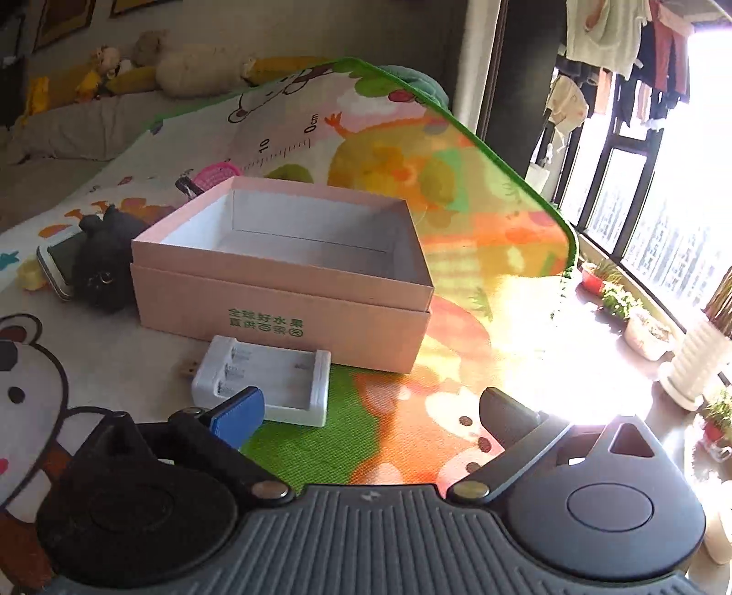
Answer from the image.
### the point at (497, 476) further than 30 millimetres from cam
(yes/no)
Yes.

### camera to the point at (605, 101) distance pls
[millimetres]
Approximately 1512 millimetres.

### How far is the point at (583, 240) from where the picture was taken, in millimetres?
Approximately 2461 millimetres.

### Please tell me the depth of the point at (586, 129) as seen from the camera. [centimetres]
Approximately 253.8 centimetres.

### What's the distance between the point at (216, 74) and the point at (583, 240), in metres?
Approximately 2.832 metres.

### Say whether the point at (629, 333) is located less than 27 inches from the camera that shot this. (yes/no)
No.

